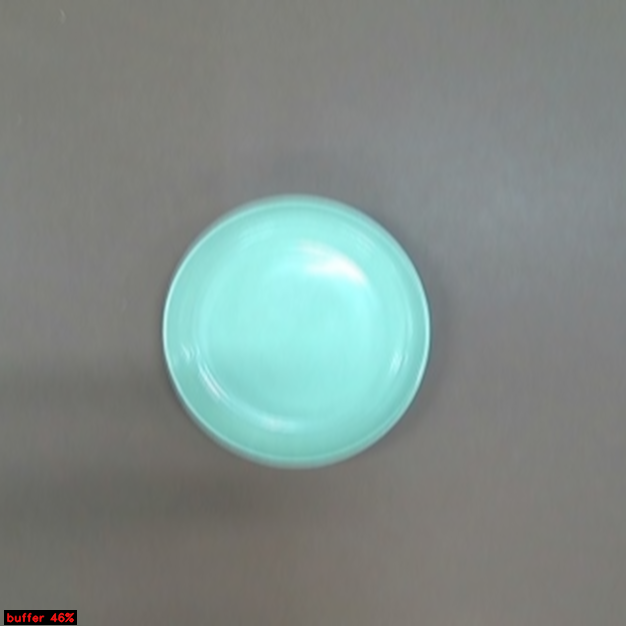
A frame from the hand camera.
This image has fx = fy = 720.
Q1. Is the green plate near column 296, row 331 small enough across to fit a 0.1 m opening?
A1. nope

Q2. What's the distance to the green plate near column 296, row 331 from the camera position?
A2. The depth is 0.550 m.

